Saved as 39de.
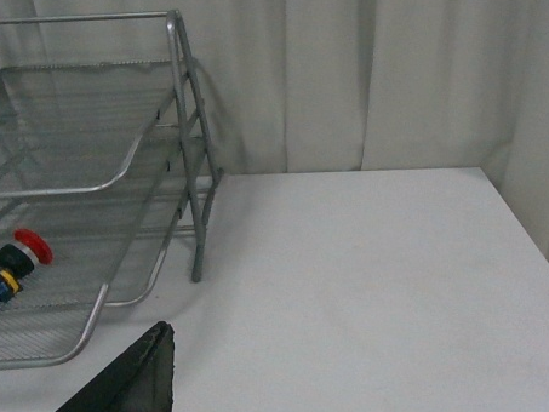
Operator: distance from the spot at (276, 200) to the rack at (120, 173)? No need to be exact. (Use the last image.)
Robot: 12 in.
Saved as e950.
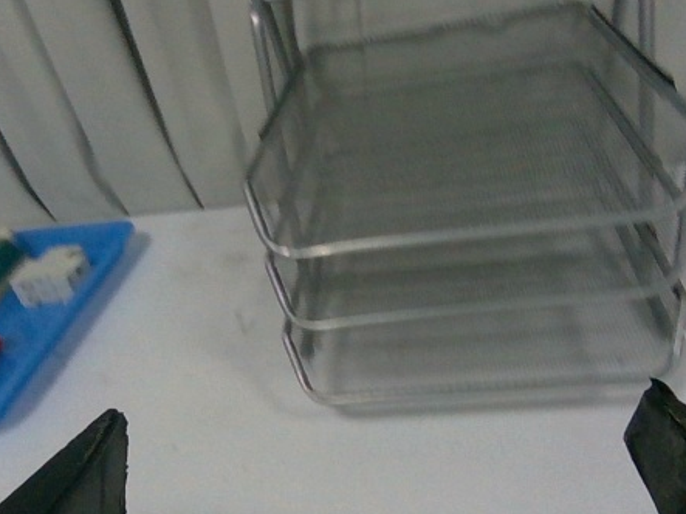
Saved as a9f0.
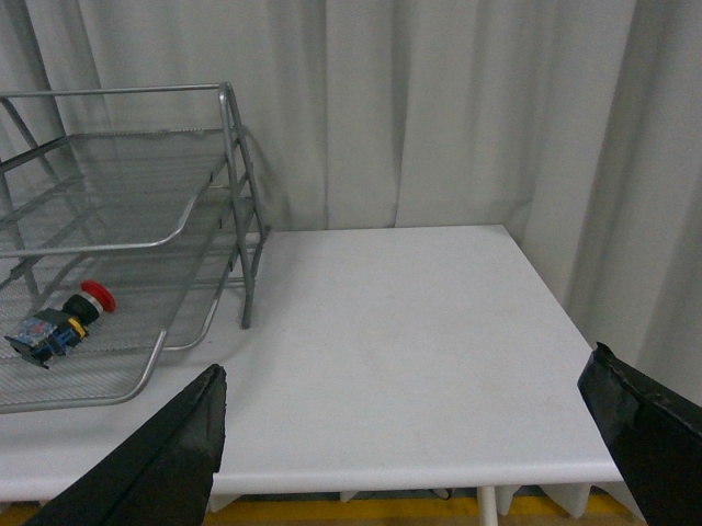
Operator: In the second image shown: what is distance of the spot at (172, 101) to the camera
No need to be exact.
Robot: 27 in.
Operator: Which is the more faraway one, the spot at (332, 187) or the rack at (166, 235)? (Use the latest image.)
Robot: The spot at (332, 187).
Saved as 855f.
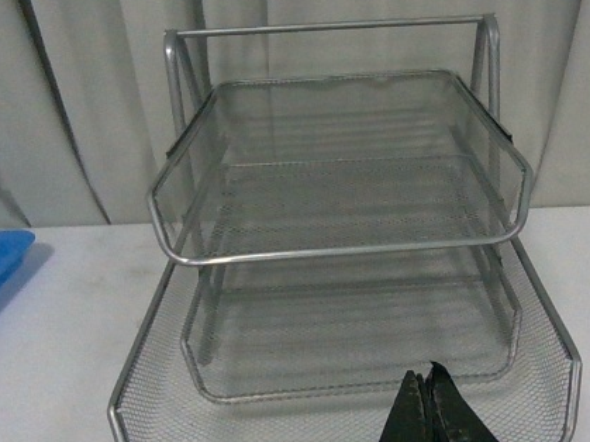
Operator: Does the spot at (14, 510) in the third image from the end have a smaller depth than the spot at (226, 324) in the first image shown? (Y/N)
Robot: Y.
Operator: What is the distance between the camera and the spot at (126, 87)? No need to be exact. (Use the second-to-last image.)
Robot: 24 in.
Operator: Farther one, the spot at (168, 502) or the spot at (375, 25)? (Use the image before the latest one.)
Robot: The spot at (375, 25).
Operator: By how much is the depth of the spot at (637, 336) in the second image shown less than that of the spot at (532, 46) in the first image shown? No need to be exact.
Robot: 5 in.
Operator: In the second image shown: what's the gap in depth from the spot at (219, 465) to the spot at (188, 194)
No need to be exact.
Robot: 13 in.
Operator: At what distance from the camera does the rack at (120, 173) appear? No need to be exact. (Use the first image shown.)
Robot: 16 in.
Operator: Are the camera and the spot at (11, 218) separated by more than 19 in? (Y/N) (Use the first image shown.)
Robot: Y.
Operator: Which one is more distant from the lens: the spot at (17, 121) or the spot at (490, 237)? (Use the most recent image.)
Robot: The spot at (17, 121).
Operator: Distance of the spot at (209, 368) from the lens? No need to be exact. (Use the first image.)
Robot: 17 in.
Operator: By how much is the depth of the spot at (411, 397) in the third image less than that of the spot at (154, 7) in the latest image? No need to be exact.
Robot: 7 in.
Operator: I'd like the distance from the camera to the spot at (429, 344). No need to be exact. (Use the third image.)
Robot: 20 in.
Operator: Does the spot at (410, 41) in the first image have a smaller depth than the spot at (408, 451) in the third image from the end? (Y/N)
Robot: N.
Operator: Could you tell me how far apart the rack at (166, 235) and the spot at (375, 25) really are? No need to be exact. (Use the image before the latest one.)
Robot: 16 in.
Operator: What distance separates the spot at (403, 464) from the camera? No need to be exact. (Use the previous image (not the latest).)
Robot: 15 in.
